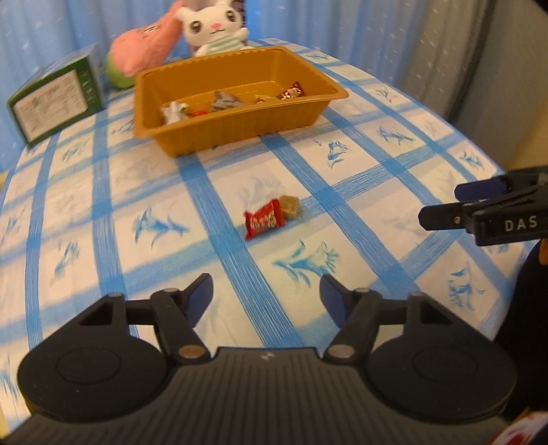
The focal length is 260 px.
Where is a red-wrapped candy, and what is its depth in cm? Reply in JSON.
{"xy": [267, 218], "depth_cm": 23.2}
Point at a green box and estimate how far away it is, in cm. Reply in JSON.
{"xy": [67, 91], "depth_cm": 33.9}
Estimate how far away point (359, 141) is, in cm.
33.9
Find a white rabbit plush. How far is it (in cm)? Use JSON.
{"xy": [214, 28], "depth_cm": 40.3}
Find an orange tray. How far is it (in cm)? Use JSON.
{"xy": [246, 73], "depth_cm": 41.7}
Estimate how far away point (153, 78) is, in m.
0.356
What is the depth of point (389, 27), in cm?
74.0
